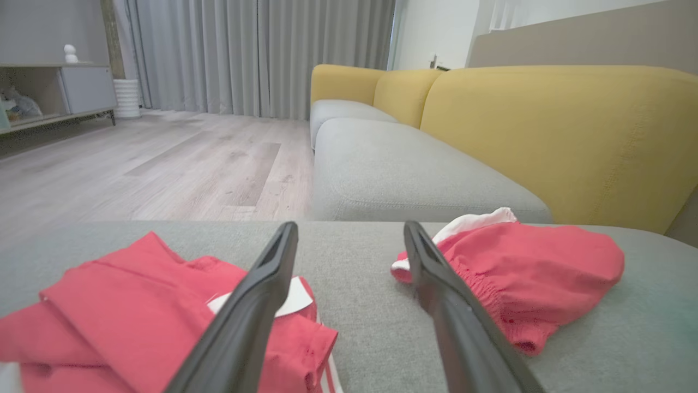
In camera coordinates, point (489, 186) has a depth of 64.3 cm.
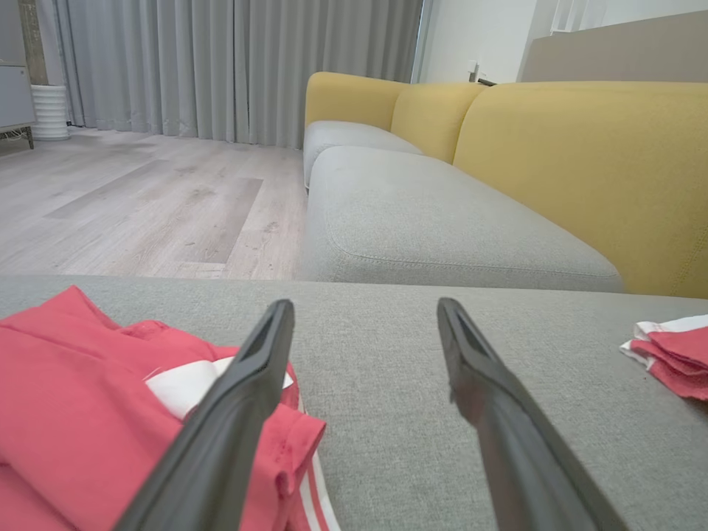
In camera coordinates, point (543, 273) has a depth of 58.5 cm.
